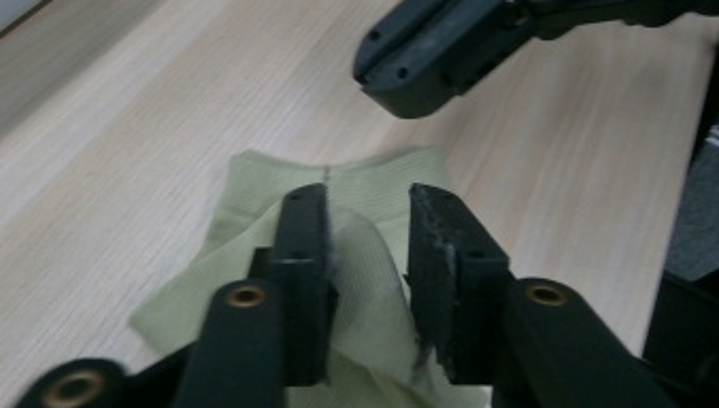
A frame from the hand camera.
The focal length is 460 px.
When pixel (475,107) and pixel (198,266) are compared by distance to the camera, the closer is pixel (198,266).
Of pixel (511,124) and pixel (454,81), the more distant from the viewpoint is pixel (511,124).
The estimated depth of pixel (243,77) from the camera is 170 mm.
The distance of pixel (315,315) from pixel (454,81) is about 75 mm.
From the look of it, pixel (315,315) is 71 mm from the camera.
The depth of pixel (503,292) is 73 mm.
